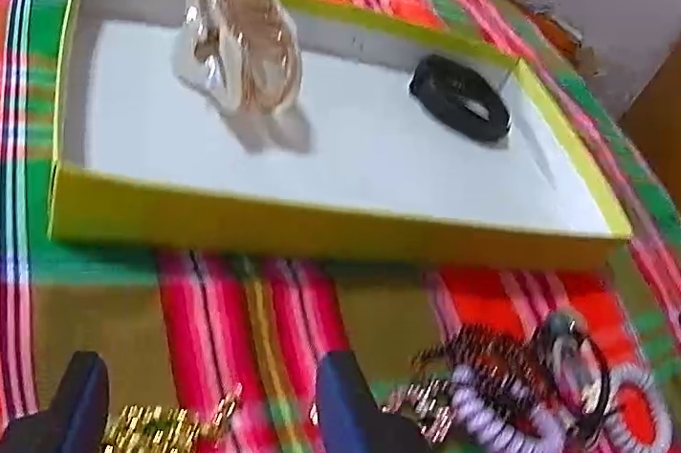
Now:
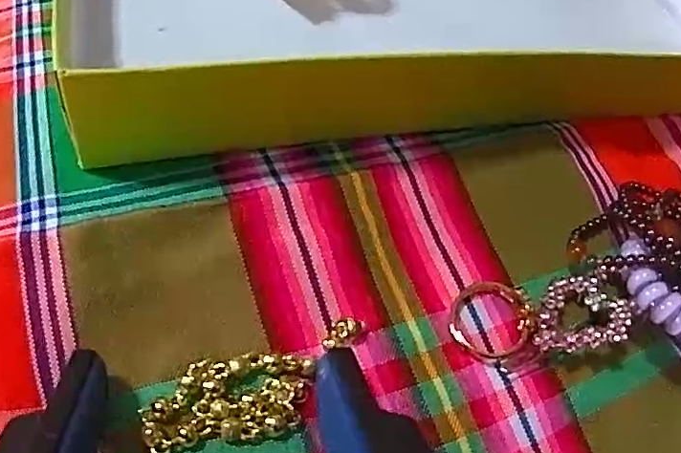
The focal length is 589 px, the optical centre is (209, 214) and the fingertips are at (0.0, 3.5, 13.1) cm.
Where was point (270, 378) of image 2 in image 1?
[176, 425]
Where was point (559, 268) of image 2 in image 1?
[402, 378]
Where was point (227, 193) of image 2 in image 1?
[160, 282]
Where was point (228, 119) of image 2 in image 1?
[170, 224]
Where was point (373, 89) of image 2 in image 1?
[285, 224]
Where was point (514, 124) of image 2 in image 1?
[391, 263]
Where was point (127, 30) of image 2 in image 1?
[96, 122]
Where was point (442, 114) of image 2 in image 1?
[335, 248]
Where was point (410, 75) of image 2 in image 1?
[316, 220]
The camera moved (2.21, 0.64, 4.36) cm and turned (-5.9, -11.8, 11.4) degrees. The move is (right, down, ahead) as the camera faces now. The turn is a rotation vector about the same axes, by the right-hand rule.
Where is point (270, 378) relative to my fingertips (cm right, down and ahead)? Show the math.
Same point in image 1: (176, 425)
Lens distortion: small
Without the rotation = (176, 425) rotated by (5.9, 11.8, -11.4) degrees = (333, 352)
Shift in x = 333 − 270 = 63 px
Pixels from centre = 333 − 209 = 124 px
Depth = (focal length × move right − pixels from centre × move ahead) / shift = (589 × 2.21 − 124 × 4.36) / 63 = (1301.69 − 540.64) / 63 = 761.05 / 63 = 12.1 cm
Right of the camera ≈ 1.3 cm
Down from the camera ≈ 3.5 cm
From the fingertips = (right, down, depth) − fingertips = (1.3, 3.5, 12.1) − (0.0, 3.5, 13.1) = (1.3, 0.0, -1.0) cm
Between the fingers? yes
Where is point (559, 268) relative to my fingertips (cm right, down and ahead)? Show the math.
Same point in image 1: (402, 378)
Lens distortion: too large to triangulate
Estimated depth ≈ 13.9 cm
Right of the camera ≈ 9.5 cm
Down from the camera ≈ 1.5 cm
From the fingertips = (right, down, depth) − fingertips = (9.5, 1.5, 13.9) − (0.0, 3.5, 13.1) = (9.5, -2.0, 0.8) cm
Between the fingers? no
